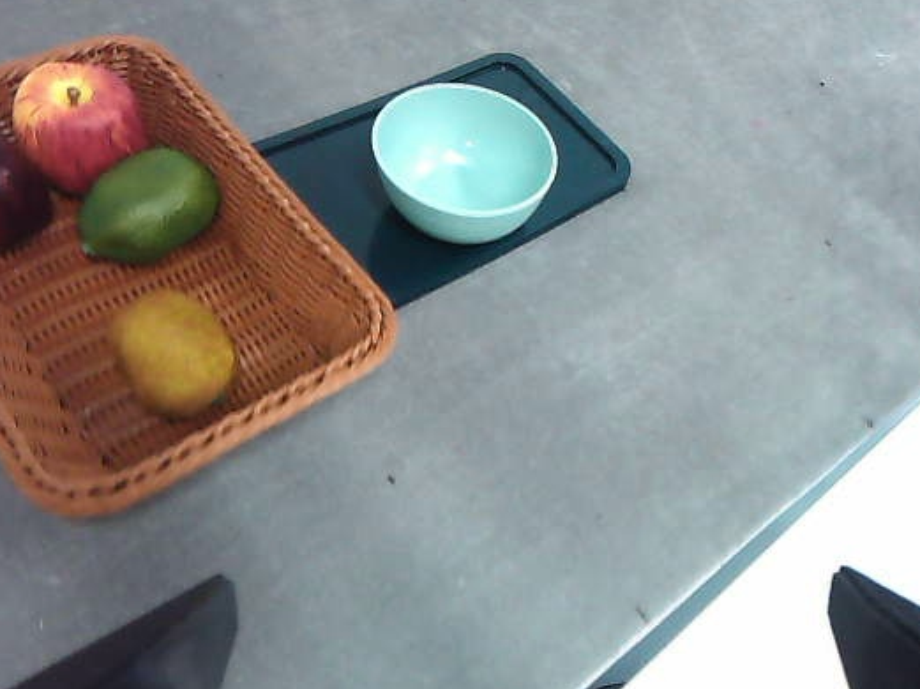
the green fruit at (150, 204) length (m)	0.080
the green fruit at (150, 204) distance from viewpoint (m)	0.447
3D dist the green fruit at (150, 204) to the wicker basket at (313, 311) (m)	0.104
